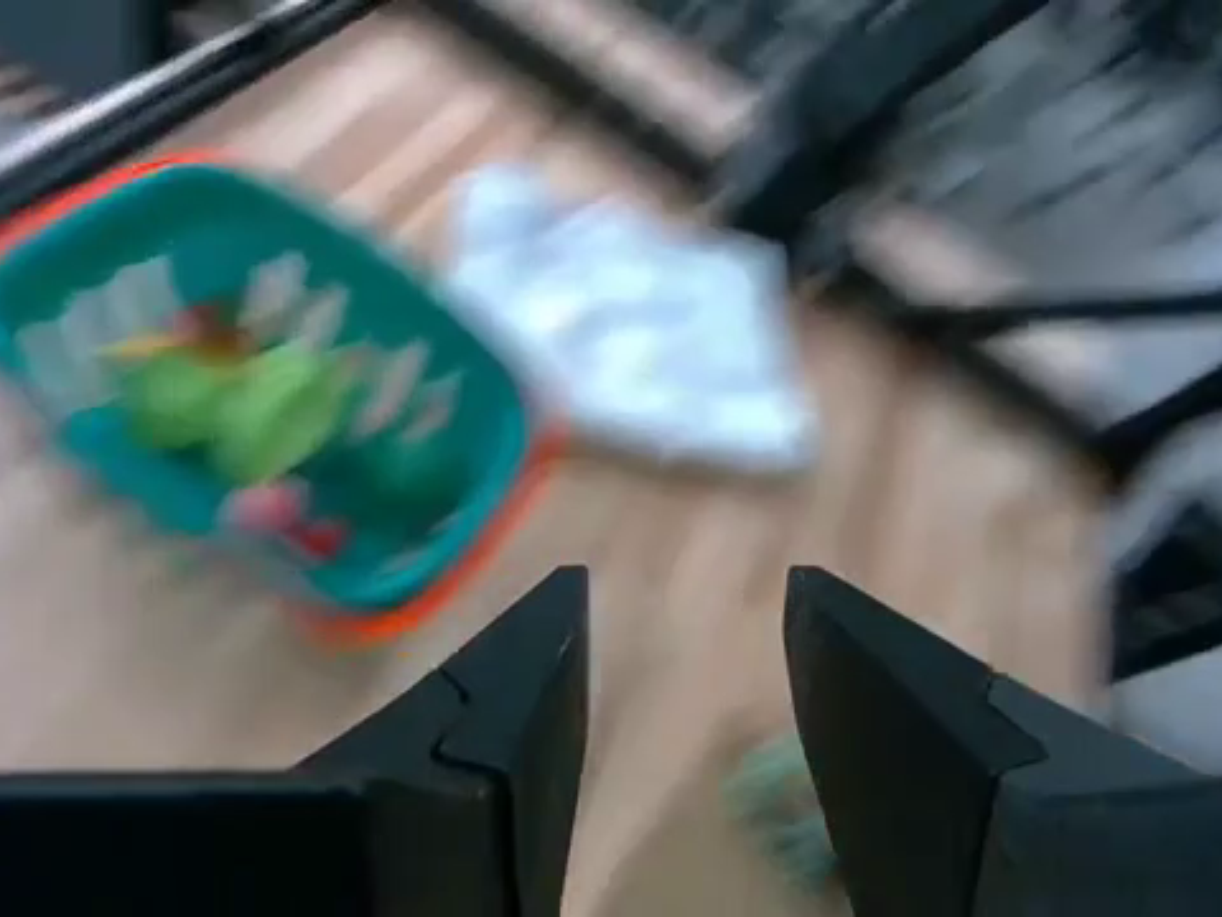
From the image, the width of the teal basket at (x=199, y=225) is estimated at 22.6 centimeters.
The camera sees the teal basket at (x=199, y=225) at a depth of 40.3 centimeters.
